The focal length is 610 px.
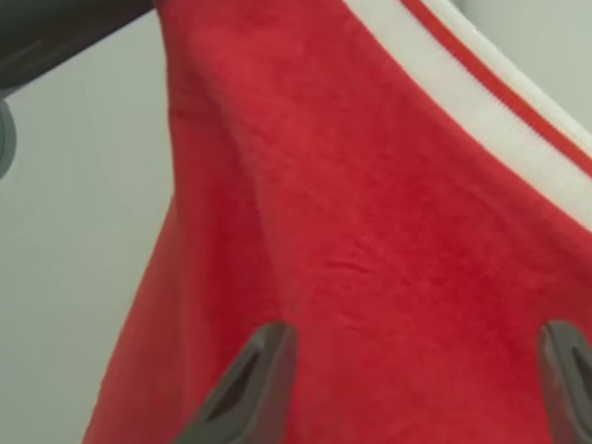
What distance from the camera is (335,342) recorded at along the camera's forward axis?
0.13m

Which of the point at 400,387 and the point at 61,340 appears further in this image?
the point at 61,340

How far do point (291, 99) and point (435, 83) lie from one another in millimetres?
30

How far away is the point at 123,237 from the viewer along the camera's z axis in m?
0.72

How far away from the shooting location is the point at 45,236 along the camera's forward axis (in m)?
0.69

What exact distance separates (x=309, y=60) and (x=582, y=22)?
66.9cm

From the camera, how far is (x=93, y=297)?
721 mm

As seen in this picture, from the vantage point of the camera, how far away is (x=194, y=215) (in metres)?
0.14

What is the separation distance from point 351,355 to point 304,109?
2.05 inches

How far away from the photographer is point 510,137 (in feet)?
0.41

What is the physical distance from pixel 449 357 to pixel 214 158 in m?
0.07

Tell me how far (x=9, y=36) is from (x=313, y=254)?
6.6 cm

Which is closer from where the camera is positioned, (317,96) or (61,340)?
(317,96)

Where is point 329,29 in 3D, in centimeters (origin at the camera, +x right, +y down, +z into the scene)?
(0.8, -4.0, 13.6)

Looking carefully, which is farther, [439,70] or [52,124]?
[52,124]

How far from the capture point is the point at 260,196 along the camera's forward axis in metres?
0.13

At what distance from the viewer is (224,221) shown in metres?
0.14

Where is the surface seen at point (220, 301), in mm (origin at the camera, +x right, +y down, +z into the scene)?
(-17, 18, 145)

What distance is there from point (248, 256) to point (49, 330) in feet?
2.05

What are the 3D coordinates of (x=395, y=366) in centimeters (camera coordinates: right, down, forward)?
(2.1, 3.1, 12.7)

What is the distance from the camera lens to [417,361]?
0.417ft
